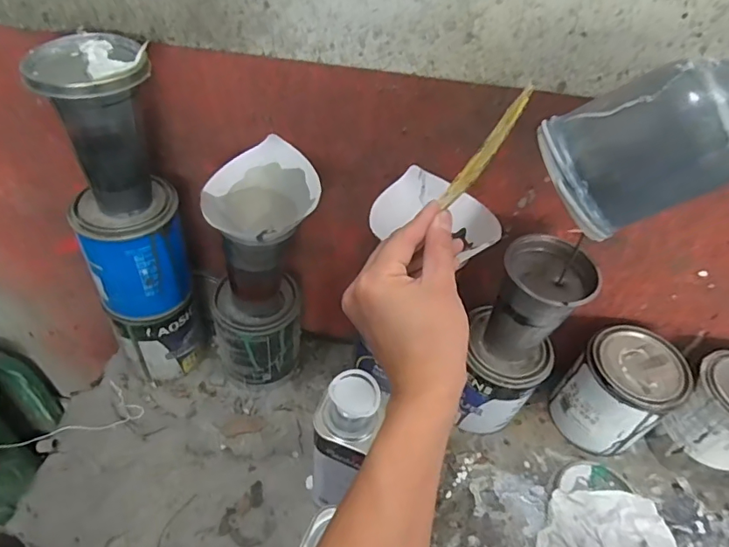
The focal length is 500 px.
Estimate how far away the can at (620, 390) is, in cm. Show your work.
Edge pixels: (561, 435), (668, 341)
Actual size ≈ 17.2 cm
Apparent size = √((668 − 561)² + (435 − 341)²) = 142 px
Distance = focal length × actual size / apparent size = 500 × 17.2 / 142 = 60.6 cm
